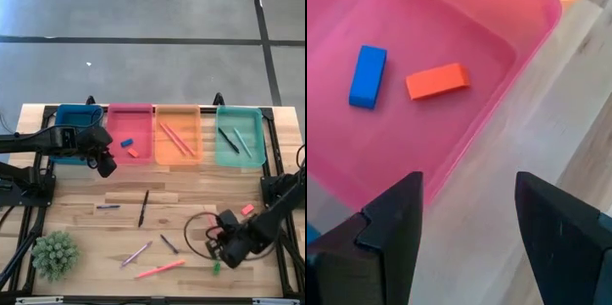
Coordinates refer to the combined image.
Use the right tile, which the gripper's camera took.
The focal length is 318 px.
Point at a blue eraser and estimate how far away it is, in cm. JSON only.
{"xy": [367, 75], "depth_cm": 24.9}
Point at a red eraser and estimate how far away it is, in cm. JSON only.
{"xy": [436, 79], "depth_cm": 25.0}
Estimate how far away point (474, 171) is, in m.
0.24
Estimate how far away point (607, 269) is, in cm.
5.8
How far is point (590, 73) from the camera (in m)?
0.27
